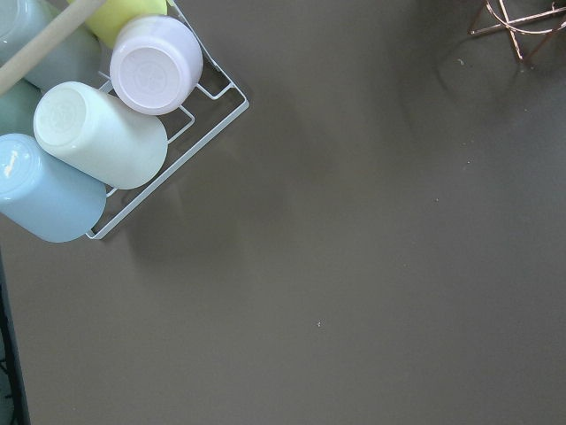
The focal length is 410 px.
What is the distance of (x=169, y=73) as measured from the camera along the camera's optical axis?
29.8 centimetres

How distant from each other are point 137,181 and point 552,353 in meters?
0.41

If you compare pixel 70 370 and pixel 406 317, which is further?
pixel 70 370

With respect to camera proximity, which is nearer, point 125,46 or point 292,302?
point 125,46

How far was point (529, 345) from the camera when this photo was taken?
386 mm

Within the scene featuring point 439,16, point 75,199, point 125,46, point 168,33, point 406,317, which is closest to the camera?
point 125,46

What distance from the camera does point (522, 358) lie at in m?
0.39

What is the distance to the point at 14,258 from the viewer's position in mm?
465

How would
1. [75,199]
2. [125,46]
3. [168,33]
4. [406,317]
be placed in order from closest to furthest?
[125,46], [168,33], [75,199], [406,317]

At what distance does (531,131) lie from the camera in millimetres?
407

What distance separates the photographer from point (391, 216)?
0.42 m

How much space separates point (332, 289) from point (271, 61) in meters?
0.25

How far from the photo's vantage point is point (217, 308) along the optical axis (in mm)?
429

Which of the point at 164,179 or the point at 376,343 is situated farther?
the point at 164,179

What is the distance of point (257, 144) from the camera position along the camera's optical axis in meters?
0.44

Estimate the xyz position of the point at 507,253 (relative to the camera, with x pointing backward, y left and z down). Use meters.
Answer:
(-0.398, -0.216, 0.037)

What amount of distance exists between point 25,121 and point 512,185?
46.2cm

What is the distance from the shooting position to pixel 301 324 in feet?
1.37

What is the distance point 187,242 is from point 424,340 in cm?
26.0

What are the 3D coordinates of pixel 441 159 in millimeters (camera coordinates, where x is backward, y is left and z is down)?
(-415, -160, -56)

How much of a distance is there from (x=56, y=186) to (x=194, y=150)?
16.3 centimetres

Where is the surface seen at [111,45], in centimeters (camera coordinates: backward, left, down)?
(-38.1, 15.9, -15.7)

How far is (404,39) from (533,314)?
0.30 metres
